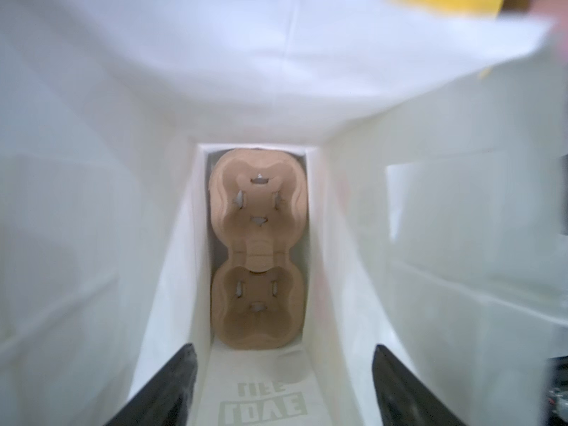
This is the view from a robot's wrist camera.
- Let me know the depth of point (273, 197).
1: 62 cm
2: 93 cm
3: 41 cm
4: 27 cm
- 4
- Let me know the depth of point (246, 192).
1: 40 cm
2: 18 cm
3: 27 cm
- 3
- Okay, point (298, 202) versus point (343, 56): which one's closer to the camera?
1: point (298, 202)
2: point (343, 56)
- 2
- Please report the distance between the lens and point (189, 357).
1: 8 cm
2: 14 cm
3: 5 cm
4: 25 cm
- 1
- Quick check: how far is point (189, 357) from point (246, 192)?
1: 11 cm
2: 20 cm
- 2
